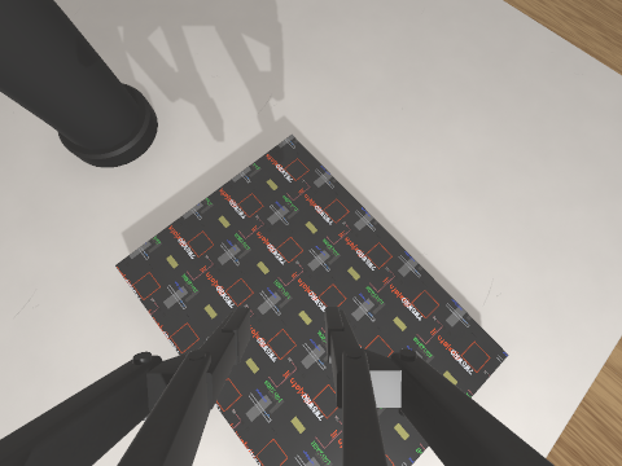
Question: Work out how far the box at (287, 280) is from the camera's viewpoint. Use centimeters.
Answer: 25.0 centimeters.

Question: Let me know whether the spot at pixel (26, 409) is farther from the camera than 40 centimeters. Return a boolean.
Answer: false

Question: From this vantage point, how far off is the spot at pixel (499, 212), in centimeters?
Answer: The depth is 30.6 centimeters.

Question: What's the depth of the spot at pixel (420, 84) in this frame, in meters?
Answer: It's about 0.349 meters away.

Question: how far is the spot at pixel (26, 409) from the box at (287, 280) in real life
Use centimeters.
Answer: About 23.6 centimeters, straight-line.

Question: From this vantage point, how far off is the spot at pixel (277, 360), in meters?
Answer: Maybe 0.233 meters.

